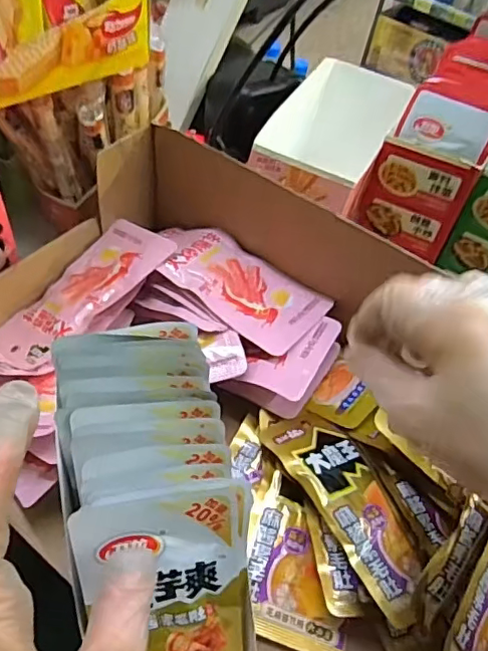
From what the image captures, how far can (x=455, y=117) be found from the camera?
0.44 metres

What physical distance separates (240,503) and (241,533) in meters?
0.02

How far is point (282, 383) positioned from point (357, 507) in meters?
0.09

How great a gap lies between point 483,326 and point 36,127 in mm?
354

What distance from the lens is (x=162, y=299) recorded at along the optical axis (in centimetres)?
42.4

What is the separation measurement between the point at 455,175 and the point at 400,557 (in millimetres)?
269

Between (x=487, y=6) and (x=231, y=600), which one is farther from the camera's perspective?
(x=487, y=6)

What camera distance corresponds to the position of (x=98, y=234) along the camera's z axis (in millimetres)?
461

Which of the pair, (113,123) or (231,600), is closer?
(231,600)

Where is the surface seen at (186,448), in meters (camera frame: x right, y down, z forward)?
(-0.027, 0.058, 0.251)

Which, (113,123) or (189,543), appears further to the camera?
(113,123)

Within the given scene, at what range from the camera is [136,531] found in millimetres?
220

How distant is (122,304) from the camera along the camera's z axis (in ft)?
1.34

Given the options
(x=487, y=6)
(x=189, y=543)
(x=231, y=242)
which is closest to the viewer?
(x=189, y=543)

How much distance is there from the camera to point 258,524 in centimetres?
33.9

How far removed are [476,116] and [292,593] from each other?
1.146 ft

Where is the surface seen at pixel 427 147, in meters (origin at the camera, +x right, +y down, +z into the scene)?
(0.133, -0.125, 0.456)

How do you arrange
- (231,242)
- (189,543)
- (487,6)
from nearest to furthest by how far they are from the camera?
(189,543) → (231,242) → (487,6)

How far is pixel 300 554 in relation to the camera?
33.5 centimetres

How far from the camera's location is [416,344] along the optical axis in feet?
0.77

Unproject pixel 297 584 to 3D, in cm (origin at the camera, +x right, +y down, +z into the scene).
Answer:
(3.2, 15.9, 32.5)

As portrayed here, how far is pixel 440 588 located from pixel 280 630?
0.305 feet

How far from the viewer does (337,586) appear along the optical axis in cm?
31.6
